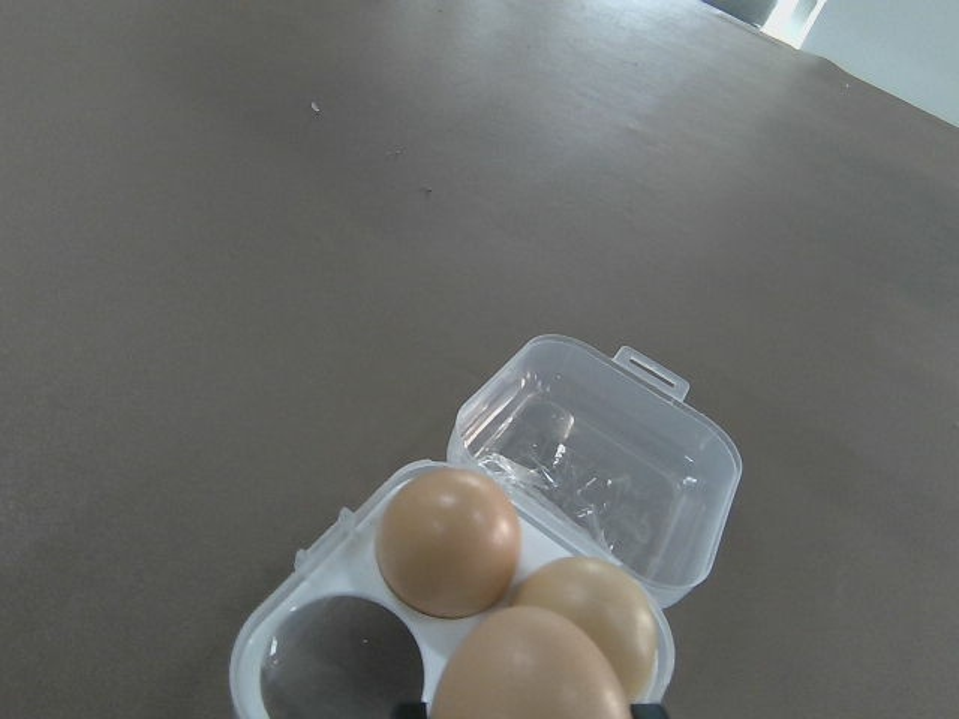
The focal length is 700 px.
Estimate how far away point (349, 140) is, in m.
0.432
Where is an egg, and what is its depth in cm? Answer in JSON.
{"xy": [447, 538], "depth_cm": 18.6}
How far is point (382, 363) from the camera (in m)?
0.304
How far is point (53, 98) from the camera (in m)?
0.372
